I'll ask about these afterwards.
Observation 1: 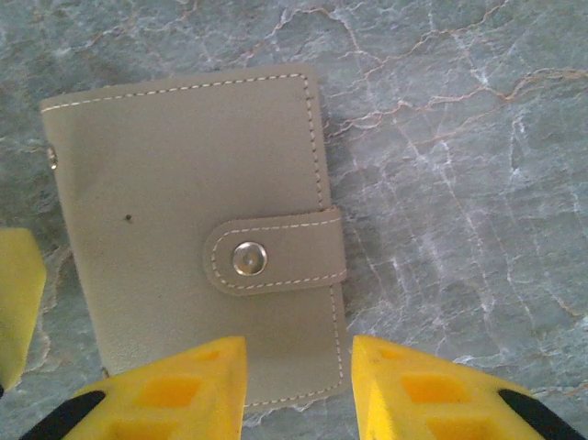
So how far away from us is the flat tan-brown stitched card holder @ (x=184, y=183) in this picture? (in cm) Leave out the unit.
10.1
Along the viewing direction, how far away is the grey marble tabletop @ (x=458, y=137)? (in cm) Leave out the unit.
11.3
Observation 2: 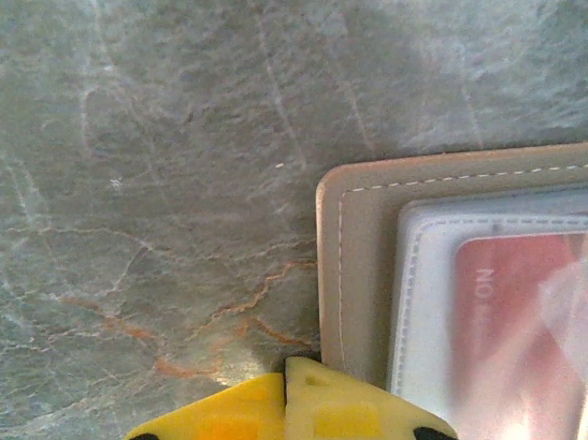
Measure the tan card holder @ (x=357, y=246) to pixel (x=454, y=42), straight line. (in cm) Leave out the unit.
3.6
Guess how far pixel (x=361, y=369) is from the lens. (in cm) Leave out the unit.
8.9
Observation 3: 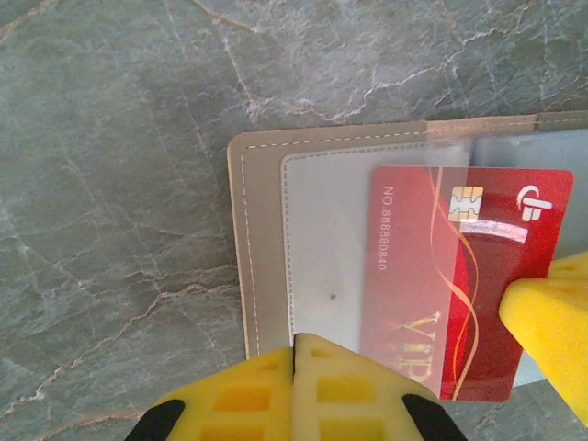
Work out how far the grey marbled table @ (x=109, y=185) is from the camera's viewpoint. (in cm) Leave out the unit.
9.9
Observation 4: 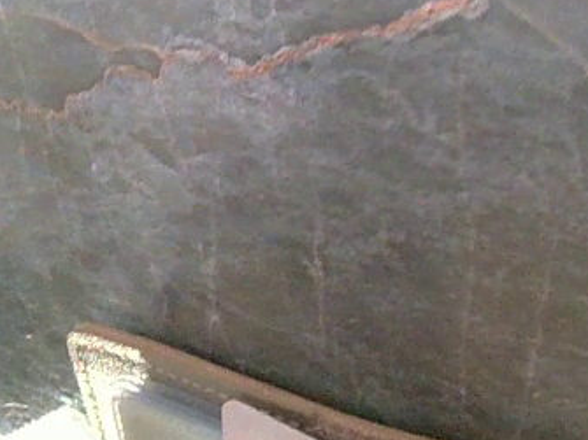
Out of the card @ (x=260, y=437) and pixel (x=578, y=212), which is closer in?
pixel (x=578, y=212)
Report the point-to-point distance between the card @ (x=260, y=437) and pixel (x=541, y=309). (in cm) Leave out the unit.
5.1
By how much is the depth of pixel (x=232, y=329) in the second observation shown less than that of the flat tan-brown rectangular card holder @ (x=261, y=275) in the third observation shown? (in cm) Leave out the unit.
3.0
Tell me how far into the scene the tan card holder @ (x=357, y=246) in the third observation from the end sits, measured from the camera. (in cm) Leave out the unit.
7.6
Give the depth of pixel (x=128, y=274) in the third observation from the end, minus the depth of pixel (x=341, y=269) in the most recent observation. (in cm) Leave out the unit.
-2.4
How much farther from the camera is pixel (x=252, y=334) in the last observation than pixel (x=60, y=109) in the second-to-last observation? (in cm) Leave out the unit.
2.6
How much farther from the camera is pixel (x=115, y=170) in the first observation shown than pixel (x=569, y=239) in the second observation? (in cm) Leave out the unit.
2.6
